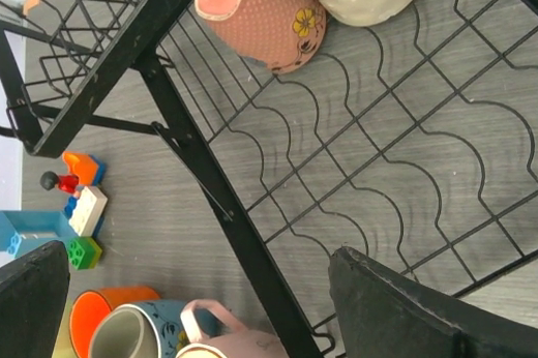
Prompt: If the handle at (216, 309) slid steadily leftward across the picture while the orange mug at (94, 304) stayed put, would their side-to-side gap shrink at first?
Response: yes

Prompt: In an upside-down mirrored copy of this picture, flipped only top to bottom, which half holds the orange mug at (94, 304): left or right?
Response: left

